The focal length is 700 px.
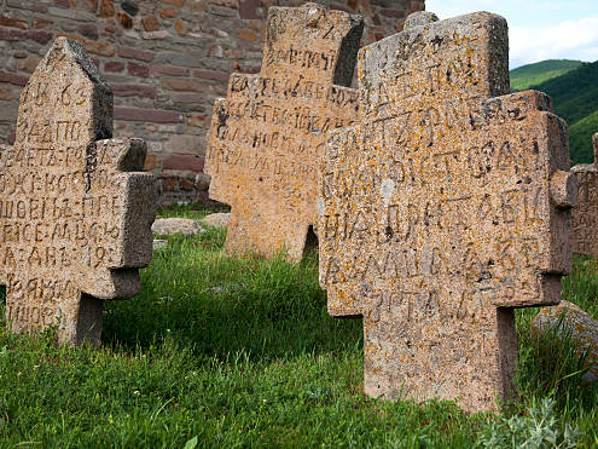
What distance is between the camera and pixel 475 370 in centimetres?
290

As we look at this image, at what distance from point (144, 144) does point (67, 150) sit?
46cm

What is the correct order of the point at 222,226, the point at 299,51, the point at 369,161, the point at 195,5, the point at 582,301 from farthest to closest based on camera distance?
1. the point at 195,5
2. the point at 222,226
3. the point at 299,51
4. the point at 582,301
5. the point at 369,161

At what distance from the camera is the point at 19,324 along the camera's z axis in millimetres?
3804

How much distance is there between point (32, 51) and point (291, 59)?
461 cm

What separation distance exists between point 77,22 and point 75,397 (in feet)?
24.5

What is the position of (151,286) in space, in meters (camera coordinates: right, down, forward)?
(-0.98, 0.41, 4.61)

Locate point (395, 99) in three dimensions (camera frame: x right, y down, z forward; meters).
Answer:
(0.45, -0.57, 3.24)

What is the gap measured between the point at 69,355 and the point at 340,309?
1.35m

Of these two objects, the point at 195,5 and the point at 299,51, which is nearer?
the point at 299,51

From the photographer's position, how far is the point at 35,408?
2769mm

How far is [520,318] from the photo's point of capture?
408 centimetres

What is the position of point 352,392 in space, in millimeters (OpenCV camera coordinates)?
(247, 783, 3266)

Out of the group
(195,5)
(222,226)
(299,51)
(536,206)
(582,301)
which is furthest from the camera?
(195,5)

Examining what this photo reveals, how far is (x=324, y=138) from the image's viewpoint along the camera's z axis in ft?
18.7

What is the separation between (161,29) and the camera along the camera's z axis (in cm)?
974

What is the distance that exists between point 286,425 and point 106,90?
6.71ft

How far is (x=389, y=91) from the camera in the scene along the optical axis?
3267mm

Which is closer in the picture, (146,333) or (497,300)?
(497,300)

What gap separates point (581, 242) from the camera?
7092mm

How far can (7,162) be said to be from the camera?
393 centimetres

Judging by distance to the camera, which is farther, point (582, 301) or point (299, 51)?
point (299, 51)

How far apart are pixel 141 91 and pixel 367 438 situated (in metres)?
7.88
